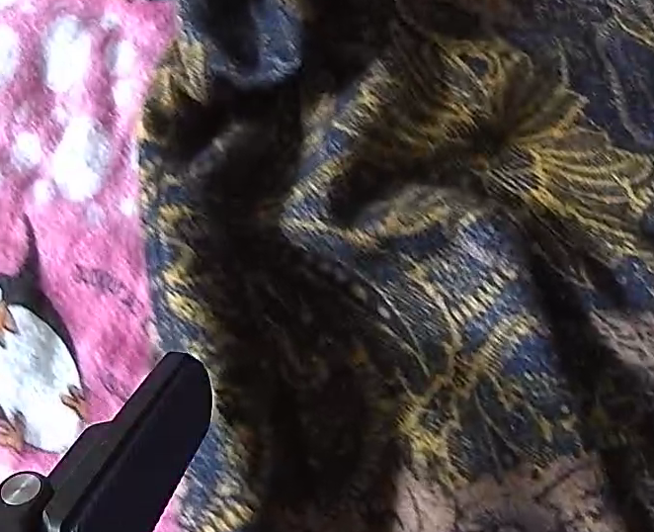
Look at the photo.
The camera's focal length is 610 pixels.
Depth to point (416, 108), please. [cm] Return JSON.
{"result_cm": 16.3}

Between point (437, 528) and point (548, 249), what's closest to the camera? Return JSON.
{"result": "point (437, 528)"}

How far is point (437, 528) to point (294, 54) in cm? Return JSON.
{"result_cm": 12.1}

